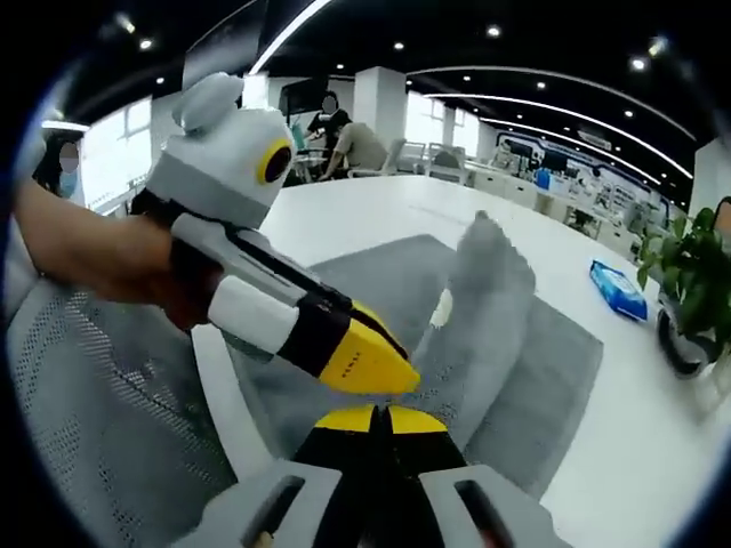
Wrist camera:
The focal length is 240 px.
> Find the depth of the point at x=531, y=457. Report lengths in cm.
approximately 11.8 cm
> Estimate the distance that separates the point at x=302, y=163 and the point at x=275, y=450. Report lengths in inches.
approximately 90.4 in
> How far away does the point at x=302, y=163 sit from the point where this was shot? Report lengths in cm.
approximately 193.4 cm
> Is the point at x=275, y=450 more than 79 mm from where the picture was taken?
yes
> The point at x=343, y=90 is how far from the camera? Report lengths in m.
approximately 3.405 m
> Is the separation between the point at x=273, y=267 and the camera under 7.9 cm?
no
